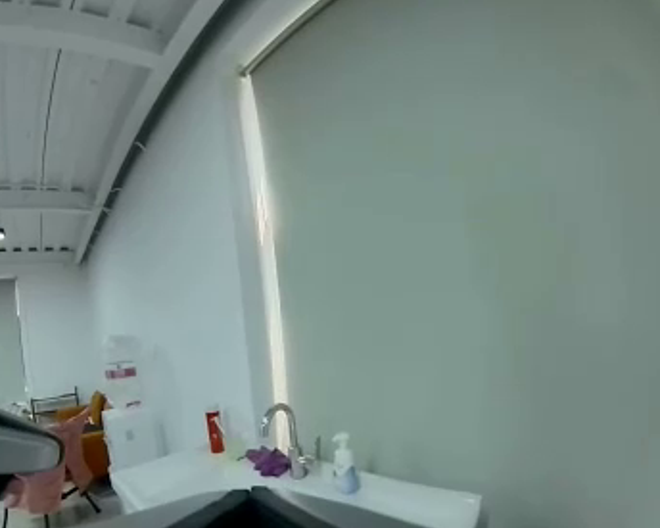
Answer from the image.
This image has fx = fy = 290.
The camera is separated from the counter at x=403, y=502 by 59 centimeters.
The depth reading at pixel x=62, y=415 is 225 centimeters.
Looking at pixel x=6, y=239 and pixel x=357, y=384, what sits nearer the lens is pixel x=357, y=384.
